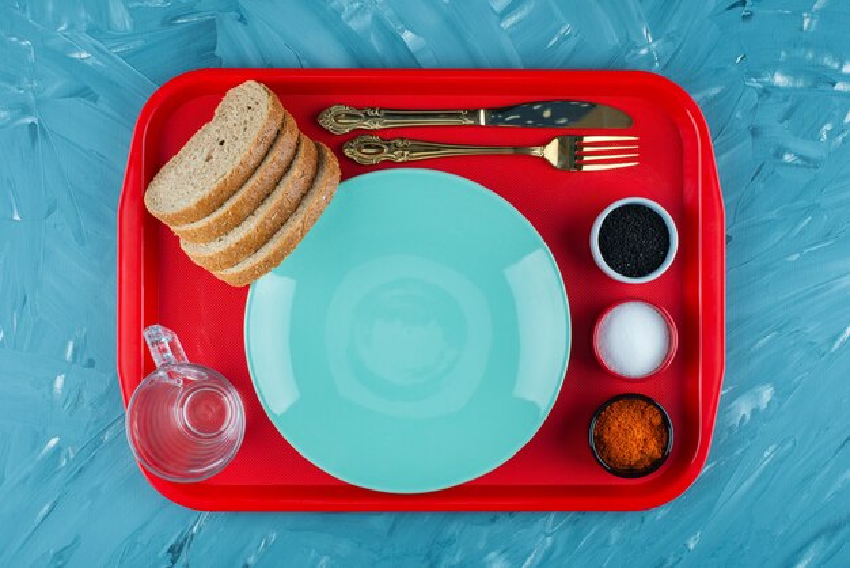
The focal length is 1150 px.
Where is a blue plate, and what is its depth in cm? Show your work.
Pixel: (410, 333)
Edges: (299, 450), (522, 216)
Size in the image = √((522 − 299)² + (450 − 216)²) = 323 px
Real size ≈ 21.7 cm
Distance = focal length × real size ÷ size in the image = 1150 × 21.7 ÷ 323 = 77.3 cm
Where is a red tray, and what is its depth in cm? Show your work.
Pixel: (538, 200)
Edges: (118, 273), (721, 286)
Size in the image = √((721 − 118)² + (286 − 273)²) = 603 px
Real size ≈ 41.9 cm
Distance = focal length × real size ÷ size in the image = 1150 × 41.9 ÷ 603 = 79.9 cm
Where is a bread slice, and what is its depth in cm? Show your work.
Pixel: (217, 156)
Edges: (159, 219), (273, 93)
Size in the image = √((273 − 159)² + (219 − 93)²) = 170 px
Real size ≈ 10.9 cm
Distance = focal length × real size ÷ size in the image = 1150 × 10.9 ÷ 170 = 73.7 cm
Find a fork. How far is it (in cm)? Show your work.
Pixel: (551, 151)
Edges: (342, 148), (636, 154)
Size in the image = √((636 − 342)² + (154 − 148)²) = 294 px
Real size ≈ 20.3 cm
Distance = focal length × real size ÷ size in the image = 1150 × 20.3 ÷ 294 = 79.4 cm
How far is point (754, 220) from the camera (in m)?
0.819
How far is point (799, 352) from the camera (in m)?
0.821
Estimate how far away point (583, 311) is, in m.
0.798
